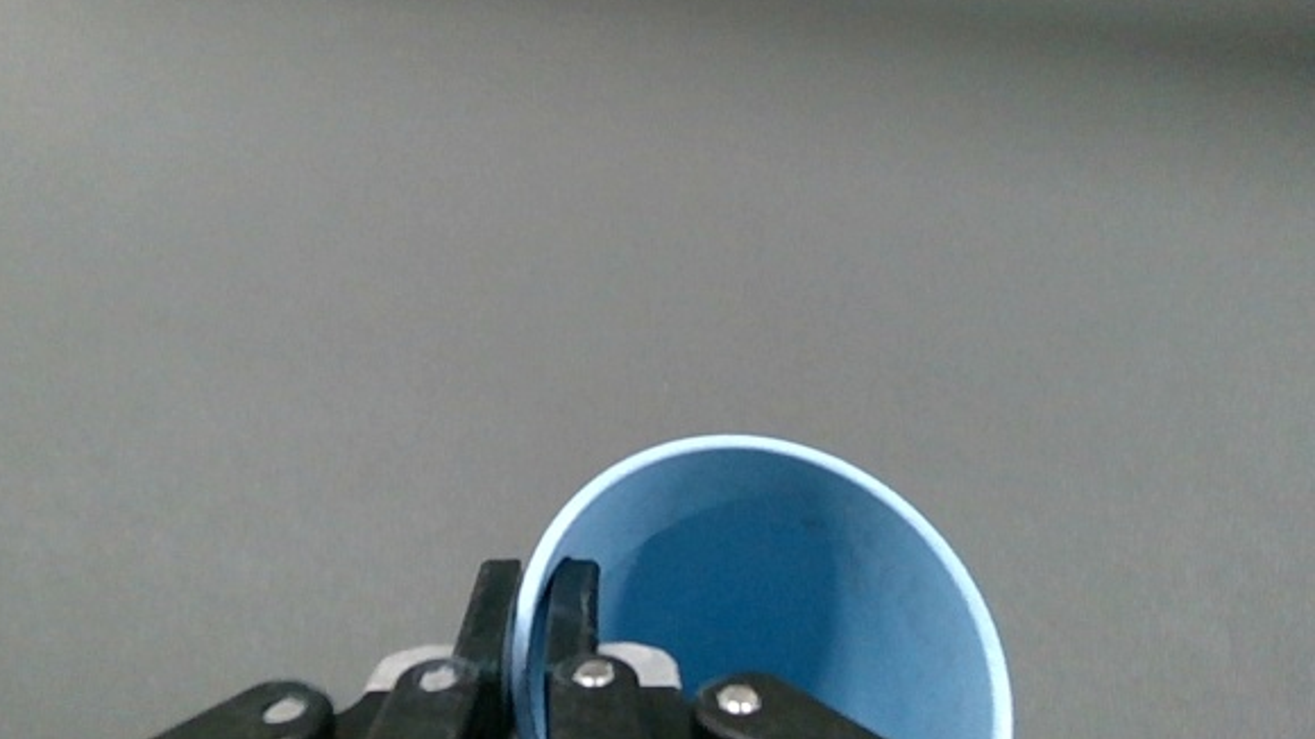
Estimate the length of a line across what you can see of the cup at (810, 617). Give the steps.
Actual span ~ 7.6 cm
Edge pixels: (519, 609), (993, 623)
Apparent span = sqrt((993 - 519)**2 + (623 - 609)**2) = 474 px
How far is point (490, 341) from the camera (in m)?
0.325
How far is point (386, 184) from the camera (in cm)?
36.9
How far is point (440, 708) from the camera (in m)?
0.111
